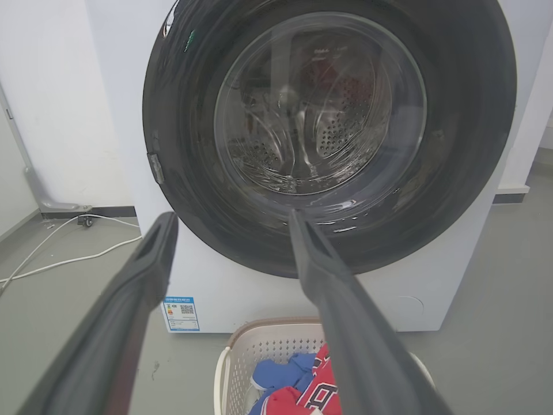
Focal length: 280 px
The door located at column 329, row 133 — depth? 48 cm
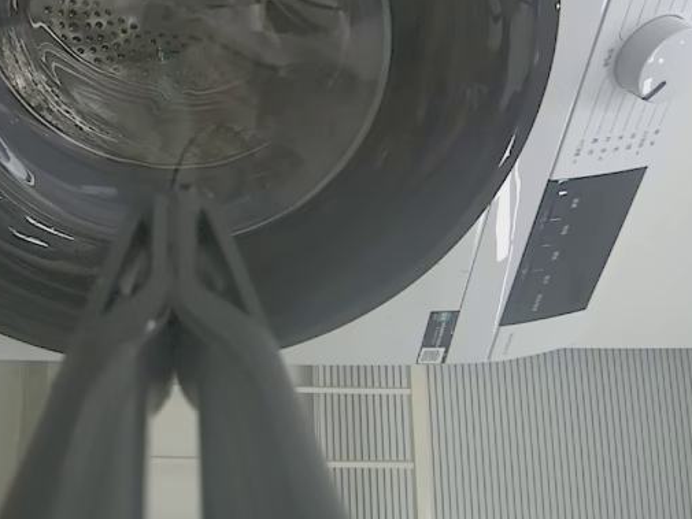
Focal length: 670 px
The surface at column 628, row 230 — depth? 62 cm
